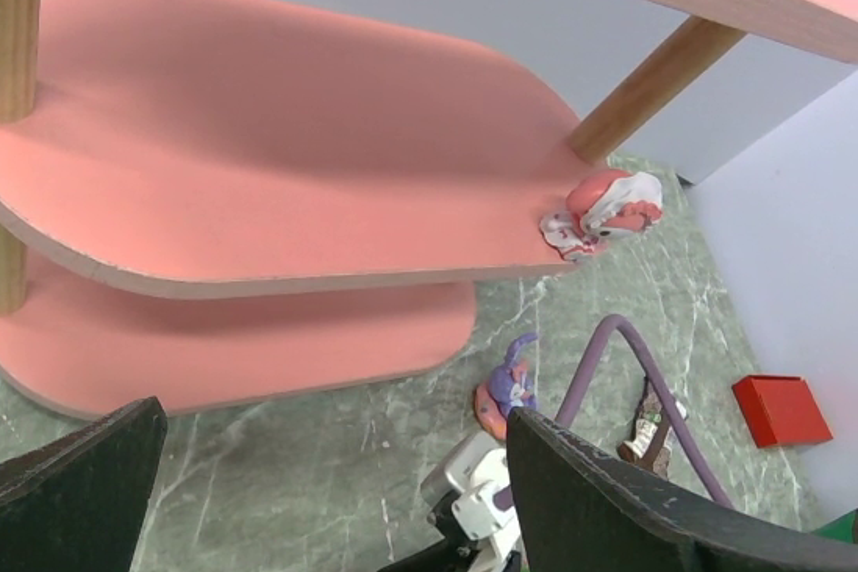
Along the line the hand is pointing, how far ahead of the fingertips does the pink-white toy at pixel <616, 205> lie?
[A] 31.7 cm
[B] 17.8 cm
[B] 17.8 cm
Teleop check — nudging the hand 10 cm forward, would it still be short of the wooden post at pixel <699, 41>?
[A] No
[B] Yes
[B] Yes
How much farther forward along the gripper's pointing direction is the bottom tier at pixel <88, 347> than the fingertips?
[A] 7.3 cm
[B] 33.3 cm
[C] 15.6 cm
[C] 15.6 cm
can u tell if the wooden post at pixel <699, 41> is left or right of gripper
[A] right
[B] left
[A] right
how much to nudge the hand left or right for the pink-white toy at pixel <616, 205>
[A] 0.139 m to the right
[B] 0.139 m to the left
[A] 0.139 m to the right
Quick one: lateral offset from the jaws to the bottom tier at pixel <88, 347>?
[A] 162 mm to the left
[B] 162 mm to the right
[A] 162 mm to the left
